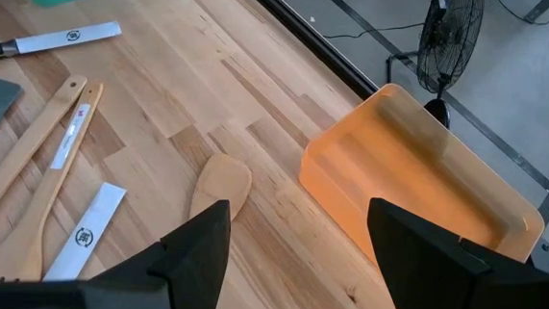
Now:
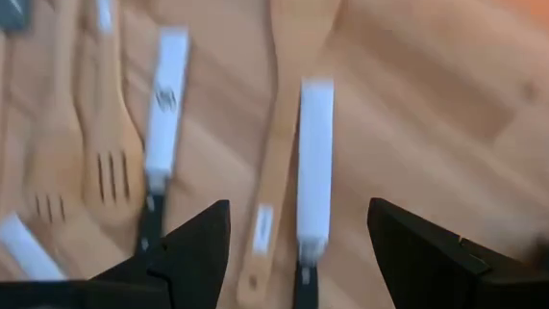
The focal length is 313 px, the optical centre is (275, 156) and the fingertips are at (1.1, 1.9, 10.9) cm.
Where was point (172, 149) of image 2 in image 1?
[77, 274]
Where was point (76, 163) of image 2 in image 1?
out of view
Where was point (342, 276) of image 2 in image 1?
out of view
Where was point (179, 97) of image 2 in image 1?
[99, 236]
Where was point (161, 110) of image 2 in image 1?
[76, 244]
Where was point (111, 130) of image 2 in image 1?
[16, 252]
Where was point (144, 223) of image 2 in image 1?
out of view
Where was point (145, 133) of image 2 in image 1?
[49, 262]
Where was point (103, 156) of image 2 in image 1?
out of view
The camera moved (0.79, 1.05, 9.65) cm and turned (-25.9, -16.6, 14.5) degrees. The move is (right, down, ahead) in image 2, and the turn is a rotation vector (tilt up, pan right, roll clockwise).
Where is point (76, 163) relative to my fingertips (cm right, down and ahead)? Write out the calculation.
In image 1: out of view, so can't triangulate
Depth ≈ 28.1 cm
Right of the camera ≈ -18.1 cm
Down from the camera ≈ 0.6 cm
From the fingertips = (right, down, depth) − fingertips = (-18.1, 0.6, 28.1) − (1.1, 1.9, 10.9) = (-19.2, -1.3, 17.2) cm
Between the fingers? no
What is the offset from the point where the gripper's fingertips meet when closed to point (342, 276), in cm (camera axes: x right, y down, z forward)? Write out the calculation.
In image 1: out of view, so can't triangulate
Depth ≈ 25.3 cm
Right of the camera = (x − centre x) × depth / focal length = (342 − 275) × 25.3 / 313 = 5.4 cm
Down from the camera = (y − centre y) × depth / focal length = (276 − 156) × 25.3 / 313 = 9.7 cm
From the fingertips = (right, down, depth) − fingertips = (5.4, 9.7, 25.3) − (1.1, 1.9, 10.9) = (4.3, 7.8, 14.4) cm
Between the fingers? no
